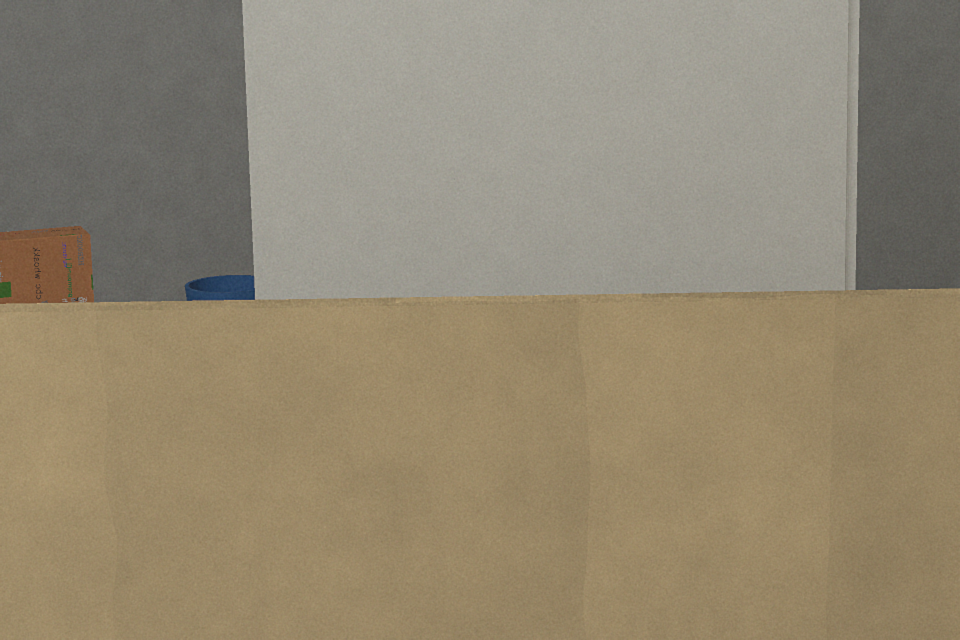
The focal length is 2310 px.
Prompt: Tell me if the surface at x=19, y=291 is nearer to the camera than 4ft. Yes or no?
Response: No.

Prompt: What's farther from the viewpoint: the surface at x=815, y=126 or the surface at x=912, y=353?
Response: That's the surface at x=815, y=126.

Prompt: From the viewpoint of this shot, is the surface at x=398, y=61 under 7.3ft away? Yes or no?
Response: Yes.

Prompt: Less than 3ft between the lens and the surface at x=22, y=266? Yes or no?
Response: No.

Prompt: In three-dimensional space, how far apart are the surface at x=22, y=266 and the surface at x=398, y=61?
Response: 1.2ft

Prompt: What's the depth of the surface at x=294, y=217 in this frame?
Response: It's 5.2ft away.

